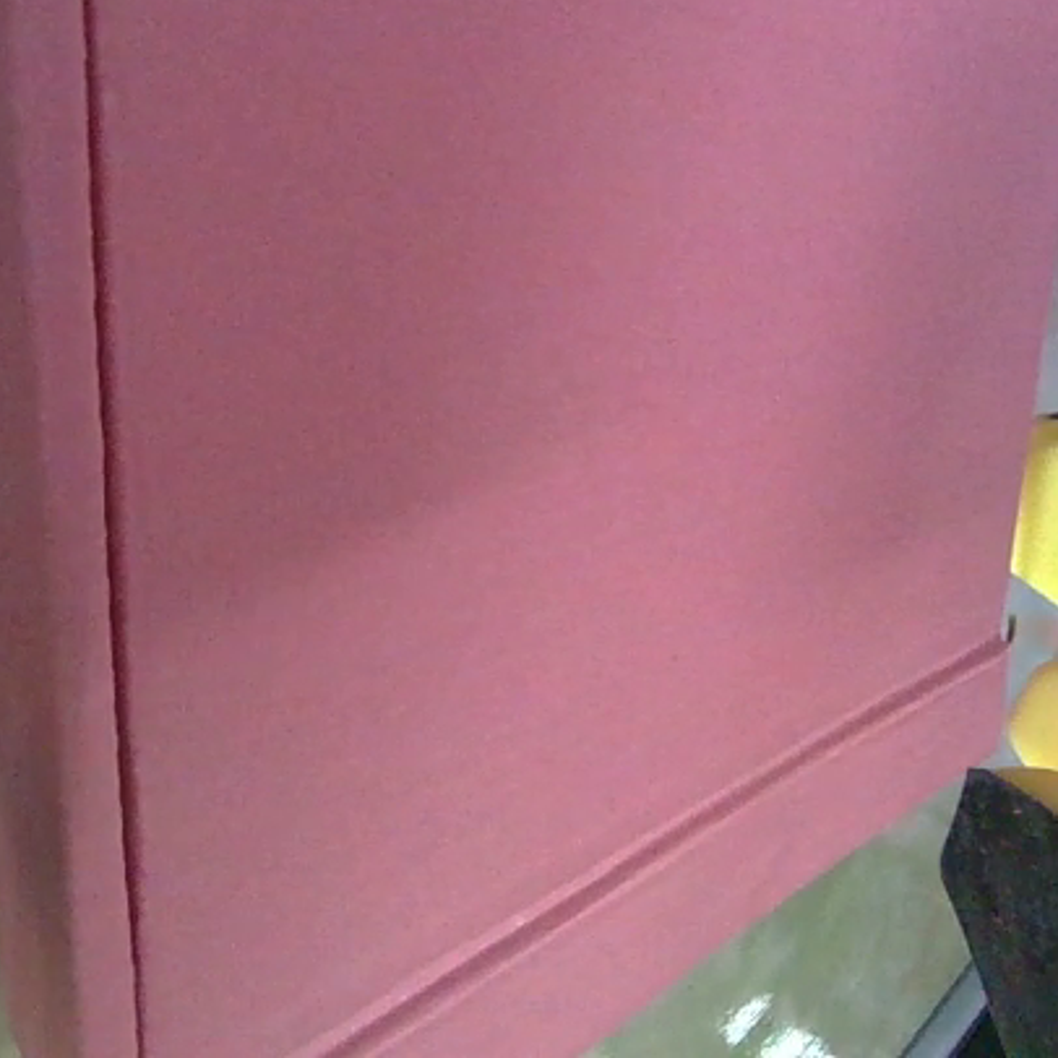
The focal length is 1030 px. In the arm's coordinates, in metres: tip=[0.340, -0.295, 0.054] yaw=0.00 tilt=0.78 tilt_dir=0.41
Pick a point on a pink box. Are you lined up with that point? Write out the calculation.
Pink box: at (499, 225)
Going straight down, the gripper lands at: (368, 703)
Offset right in the picture ≈ 0.017 m
Offset up in the picture ≈ 0.048 m
Picture right, in the arm's axes = (cos(yaw), sin(yaw)) = (cos(0.00), sin(0.00)) = (1.000, 0.000)
Picture up, in the arm's axes = (-sin(yaw), cos(yaw)) = (0.000, 1.000)
Move = offset right · picture right + offset up · picture up = 0.017 · (1.000, 0.000) + 0.048 · (0.000, 1.000) = (0.017, 0.048) m
Goal = tip + move = (0.340, -0.295) + (0.017, 0.048) = (0.357, -0.247) m
Distance to move = √(0.017² + 0.048²) = 0.051 m
Lined up (within 0.02 m)? 0.051 ≥ 0.02, so no
